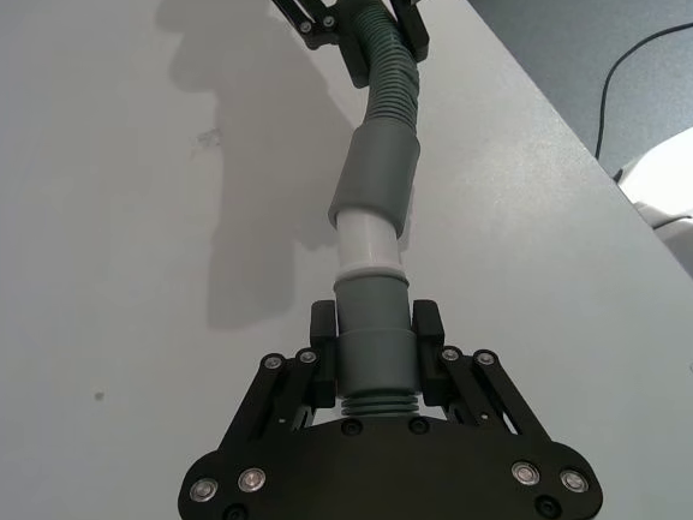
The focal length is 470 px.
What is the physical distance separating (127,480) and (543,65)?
4.032 feet

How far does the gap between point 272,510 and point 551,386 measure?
0.533 feet

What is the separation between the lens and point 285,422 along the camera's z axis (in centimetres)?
13.2

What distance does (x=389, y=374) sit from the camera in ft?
0.490

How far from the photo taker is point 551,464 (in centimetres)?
11.0

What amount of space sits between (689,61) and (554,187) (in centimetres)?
114.4

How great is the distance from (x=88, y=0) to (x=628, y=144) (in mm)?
1008

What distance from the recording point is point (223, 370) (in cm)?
25.5

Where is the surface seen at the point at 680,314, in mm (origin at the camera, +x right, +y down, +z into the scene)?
(162, 26, 223)

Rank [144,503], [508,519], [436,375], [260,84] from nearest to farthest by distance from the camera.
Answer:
[508,519] < [436,375] < [144,503] < [260,84]

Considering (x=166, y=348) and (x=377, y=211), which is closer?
(x=377, y=211)

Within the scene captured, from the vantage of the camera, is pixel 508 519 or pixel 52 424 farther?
pixel 52 424

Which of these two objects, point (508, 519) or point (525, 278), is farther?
point (525, 278)

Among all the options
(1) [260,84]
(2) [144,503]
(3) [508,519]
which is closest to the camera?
(3) [508,519]

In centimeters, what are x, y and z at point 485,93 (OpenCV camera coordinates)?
(9.2, -11.0, 30.9)

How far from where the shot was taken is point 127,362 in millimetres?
265

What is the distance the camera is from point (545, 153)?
27.9 cm

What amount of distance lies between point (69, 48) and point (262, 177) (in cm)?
25.2

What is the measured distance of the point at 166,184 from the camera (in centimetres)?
33.0

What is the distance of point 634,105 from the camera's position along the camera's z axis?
104.2 cm

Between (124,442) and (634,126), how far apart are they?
1.141m

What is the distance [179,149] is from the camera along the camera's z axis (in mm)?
343

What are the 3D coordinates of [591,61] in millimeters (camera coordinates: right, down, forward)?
(593, -480, 1122)
